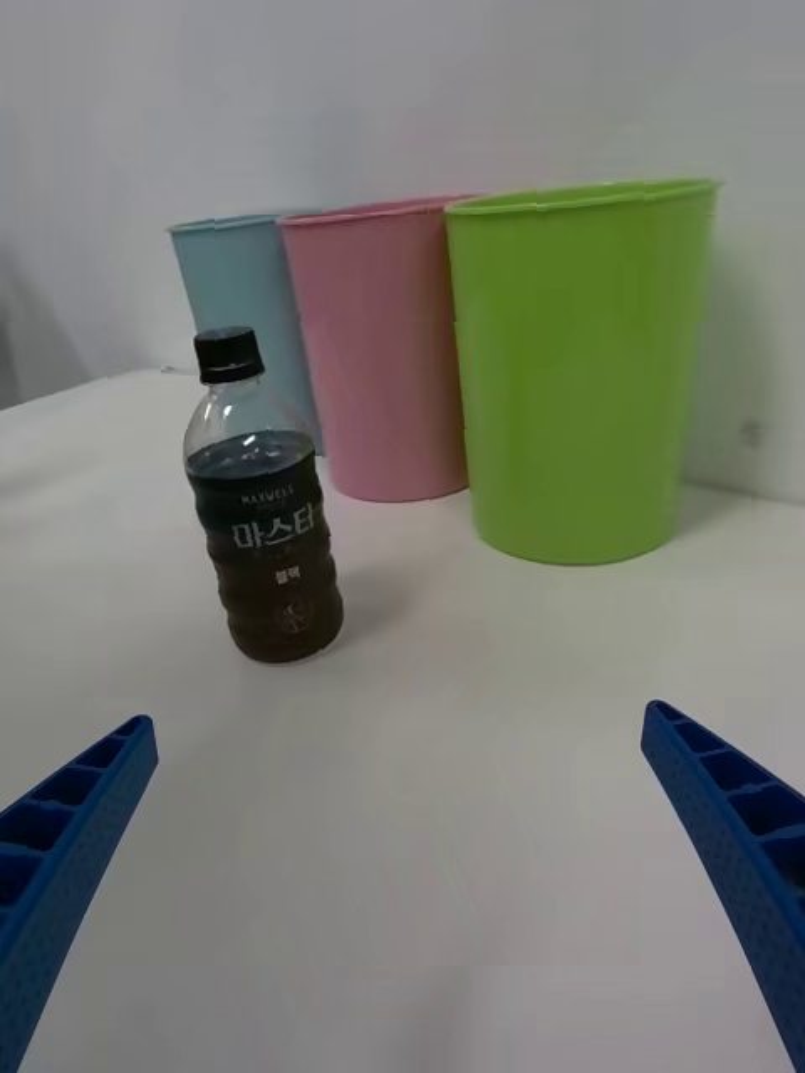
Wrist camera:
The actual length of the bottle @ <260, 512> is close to 179 millimeters.
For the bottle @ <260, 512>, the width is 63 millimeters.
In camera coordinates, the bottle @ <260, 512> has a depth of 327 millimeters.
